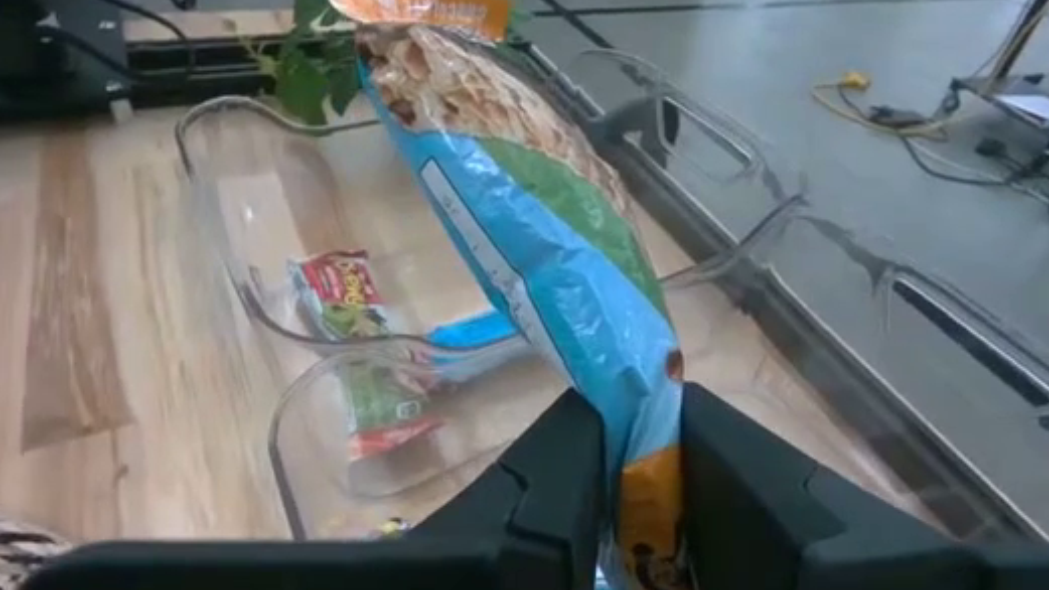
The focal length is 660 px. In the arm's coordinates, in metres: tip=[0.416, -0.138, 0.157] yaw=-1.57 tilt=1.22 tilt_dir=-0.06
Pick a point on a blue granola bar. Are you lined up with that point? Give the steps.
Blue granola bar: pixel (530, 230)
Spot straight below the gripper: (634, 403)
Offset right in the picture ≈ -0.022 m
Offset up in the picture ≈ 0.009 m
Picture right, in the arm's axes = (cos(yaw), sin(yaw)) = (cos(-1.57), sin(-1.57)) = (0.001, -1.000)
Picture up, in the arm's axes = (-sin(yaw), cos(yaw)) = (1.000, 0.001)
Move = offset right · picture right + offset up · picture up = -0.022 · (0.001, -1.000) + 0.009 · (1.000, 0.001) = (0.009, 0.022) m
Goal = tip + move = (0.416, -0.138) + (0.009, 0.022) = (0.425, -0.116) m
Distance to move = √(0.009² + 0.022²) = 0.024 m
Lined up (within 0.02 m)? 0.024 ≥ 0.02, so no
